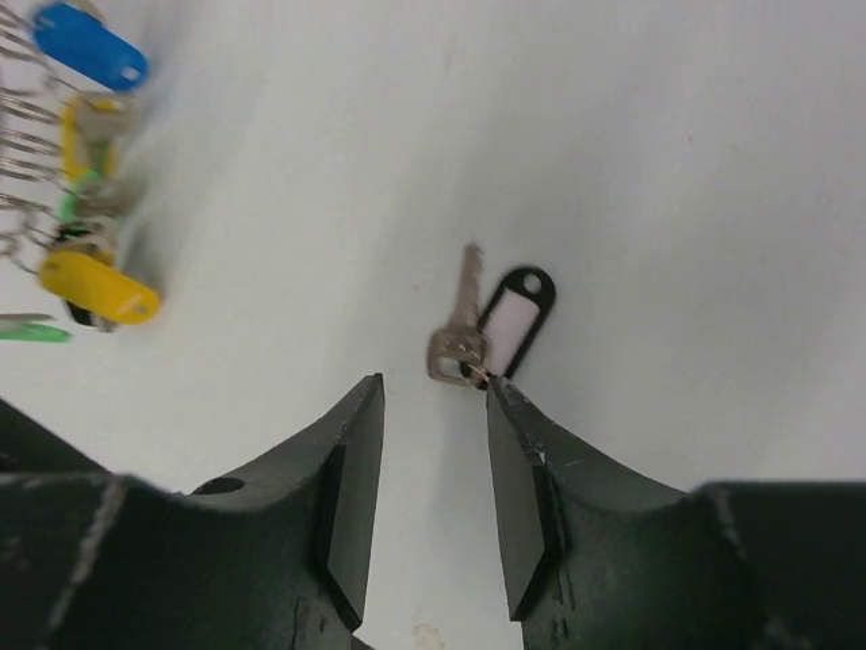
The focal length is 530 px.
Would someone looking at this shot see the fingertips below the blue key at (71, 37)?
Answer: yes
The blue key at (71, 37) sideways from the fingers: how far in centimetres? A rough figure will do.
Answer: left 15
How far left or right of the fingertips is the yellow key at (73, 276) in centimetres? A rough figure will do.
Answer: left 15
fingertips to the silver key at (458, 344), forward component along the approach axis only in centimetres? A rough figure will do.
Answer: 4
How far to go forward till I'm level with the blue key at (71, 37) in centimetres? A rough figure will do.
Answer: 14
